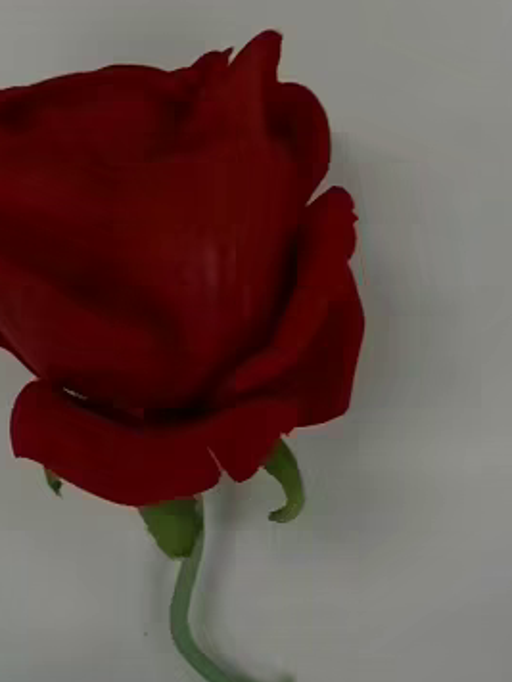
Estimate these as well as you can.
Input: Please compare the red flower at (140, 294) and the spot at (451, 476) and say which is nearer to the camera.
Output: The red flower at (140, 294)
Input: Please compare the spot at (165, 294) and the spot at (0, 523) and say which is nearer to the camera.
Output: The spot at (165, 294)
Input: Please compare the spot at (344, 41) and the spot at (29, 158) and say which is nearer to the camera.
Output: The spot at (29, 158)
